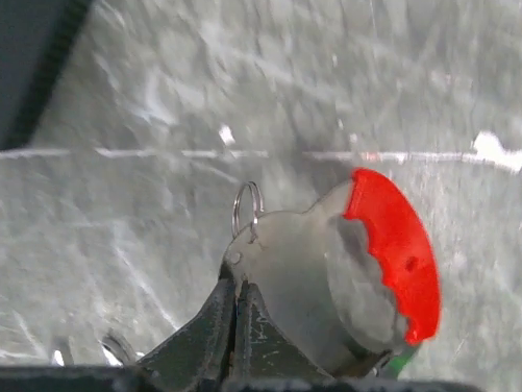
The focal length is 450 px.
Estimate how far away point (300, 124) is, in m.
0.21
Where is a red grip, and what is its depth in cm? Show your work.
Pixel: (399, 246)
Edge pixels: (377, 260), (428, 235)
Size in pixels = sqrt((428 - 377)^2 + (260 - 235)^2) = 57 px
True size ≈ 2.7 cm
Depth = focal length * true size / size in pixels = 450 * 2.7 / 57 = 21.3 cm
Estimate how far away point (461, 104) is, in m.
0.21
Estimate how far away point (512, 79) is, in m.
0.21
